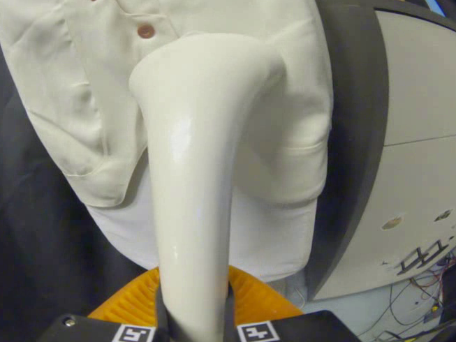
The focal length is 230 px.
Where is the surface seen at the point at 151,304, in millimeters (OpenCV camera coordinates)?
(-34, 74, 88)

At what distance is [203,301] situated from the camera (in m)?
0.087

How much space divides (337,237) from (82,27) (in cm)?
45.6

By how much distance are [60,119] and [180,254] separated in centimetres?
25.0

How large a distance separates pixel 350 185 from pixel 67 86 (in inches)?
13.69

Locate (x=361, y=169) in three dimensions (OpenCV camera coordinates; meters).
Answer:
(0.142, -0.003, 0.214)

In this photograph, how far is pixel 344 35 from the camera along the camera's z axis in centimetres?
13.7

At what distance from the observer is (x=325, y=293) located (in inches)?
20.90

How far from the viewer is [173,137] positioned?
0.313ft

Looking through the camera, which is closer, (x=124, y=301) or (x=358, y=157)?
(x=124, y=301)

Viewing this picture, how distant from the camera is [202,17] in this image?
0.137 metres

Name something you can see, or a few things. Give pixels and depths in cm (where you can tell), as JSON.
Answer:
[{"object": "garment steamer", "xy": [192, 197], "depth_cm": 9.2}, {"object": "pale cabinet", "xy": [444, 149]}, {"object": "shirt", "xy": [108, 70], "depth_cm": 17.2}, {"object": "paler underlayer", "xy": [269, 239], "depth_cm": 25.9}]

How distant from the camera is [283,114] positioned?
170mm

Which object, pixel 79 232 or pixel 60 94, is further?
pixel 79 232

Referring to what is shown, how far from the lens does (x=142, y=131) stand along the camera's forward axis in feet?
0.674

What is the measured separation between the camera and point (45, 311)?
1.167 ft

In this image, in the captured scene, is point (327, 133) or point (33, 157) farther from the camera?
point (33, 157)

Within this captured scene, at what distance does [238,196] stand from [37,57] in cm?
30.1
